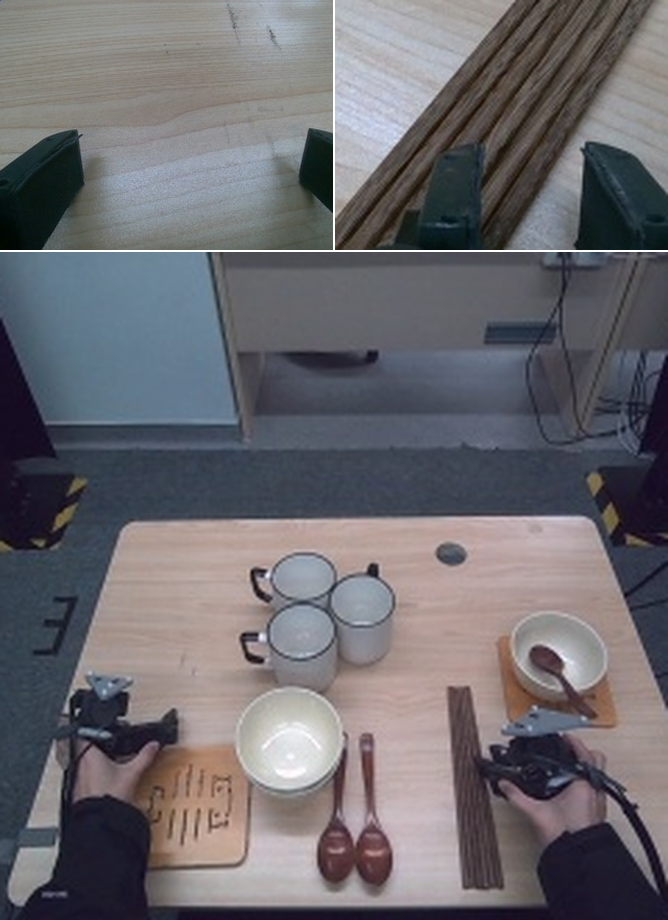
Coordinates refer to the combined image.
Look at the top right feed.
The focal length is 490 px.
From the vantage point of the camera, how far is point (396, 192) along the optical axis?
4.69 inches

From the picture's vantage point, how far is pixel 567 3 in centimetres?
14.2

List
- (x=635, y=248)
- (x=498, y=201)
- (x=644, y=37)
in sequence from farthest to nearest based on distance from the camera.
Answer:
(x=644, y=37) → (x=498, y=201) → (x=635, y=248)

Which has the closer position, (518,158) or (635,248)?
(635,248)

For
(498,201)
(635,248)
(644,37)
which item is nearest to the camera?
(635,248)

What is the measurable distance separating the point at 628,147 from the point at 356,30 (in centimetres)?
8.6

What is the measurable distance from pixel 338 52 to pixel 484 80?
4.5 cm

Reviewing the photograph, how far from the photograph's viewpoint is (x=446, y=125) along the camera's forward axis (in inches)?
5.01

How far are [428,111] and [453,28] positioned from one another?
3.0 centimetres

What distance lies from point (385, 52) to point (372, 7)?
18mm

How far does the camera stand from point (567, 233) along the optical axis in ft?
0.383

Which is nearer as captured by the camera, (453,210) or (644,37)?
(453,210)

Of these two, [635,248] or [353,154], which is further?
[353,154]

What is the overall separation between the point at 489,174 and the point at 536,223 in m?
0.017

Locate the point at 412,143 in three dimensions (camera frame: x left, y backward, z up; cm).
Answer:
(2.3, -12.5, -0.5)

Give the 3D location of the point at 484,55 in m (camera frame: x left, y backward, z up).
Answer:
(0.005, -0.136, 0.019)

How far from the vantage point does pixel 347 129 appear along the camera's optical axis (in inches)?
5.20

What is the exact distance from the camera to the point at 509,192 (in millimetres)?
120

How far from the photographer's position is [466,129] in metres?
0.126

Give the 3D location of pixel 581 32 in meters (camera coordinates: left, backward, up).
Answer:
(-0.022, -0.137, 0.025)

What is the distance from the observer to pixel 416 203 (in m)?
0.118

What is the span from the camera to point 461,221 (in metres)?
0.070
